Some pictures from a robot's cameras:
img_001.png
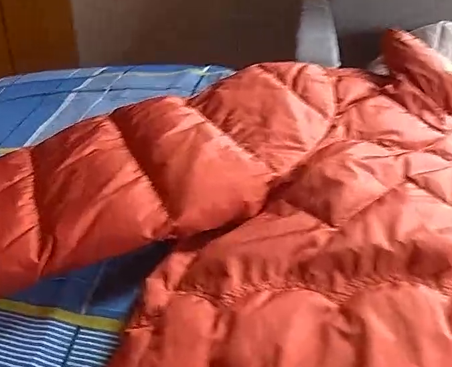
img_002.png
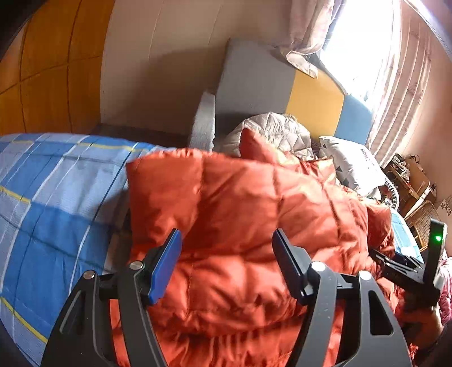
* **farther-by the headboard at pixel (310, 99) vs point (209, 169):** 60.1 cm.
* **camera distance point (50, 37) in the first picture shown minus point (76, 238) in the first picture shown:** 109.4 cm.
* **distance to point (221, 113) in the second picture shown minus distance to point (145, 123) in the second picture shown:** -34.4 cm.
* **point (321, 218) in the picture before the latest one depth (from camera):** 20.7 cm.
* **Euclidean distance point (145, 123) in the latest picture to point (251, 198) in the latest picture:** 122.9 cm.
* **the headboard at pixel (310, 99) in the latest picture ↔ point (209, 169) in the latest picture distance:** 89.9 cm.
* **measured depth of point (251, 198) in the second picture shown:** 14.6 cm.
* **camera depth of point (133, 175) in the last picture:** 15.2 cm.
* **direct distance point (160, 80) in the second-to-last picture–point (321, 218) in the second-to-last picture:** 27.1 cm.
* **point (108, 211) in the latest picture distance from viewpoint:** 16.9 cm.
